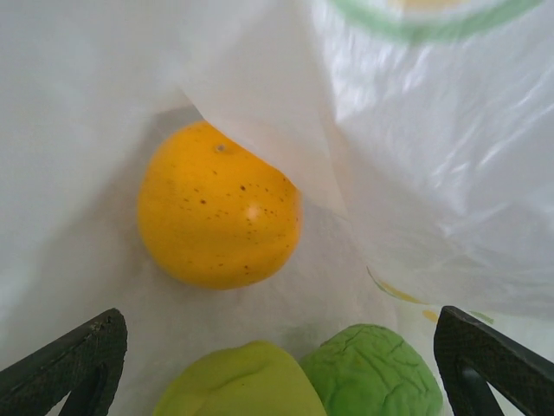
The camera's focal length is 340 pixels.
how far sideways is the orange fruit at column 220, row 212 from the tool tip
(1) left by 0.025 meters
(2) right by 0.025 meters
(1) left by 0.025 meters
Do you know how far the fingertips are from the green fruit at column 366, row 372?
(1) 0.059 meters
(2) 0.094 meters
(2) 0.094 meters
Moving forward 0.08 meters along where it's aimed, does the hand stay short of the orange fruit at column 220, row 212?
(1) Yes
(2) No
(2) No
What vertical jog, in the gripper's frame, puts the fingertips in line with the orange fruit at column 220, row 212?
Up by 0.006 meters
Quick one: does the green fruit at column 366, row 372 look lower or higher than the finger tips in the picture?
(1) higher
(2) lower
(2) lower
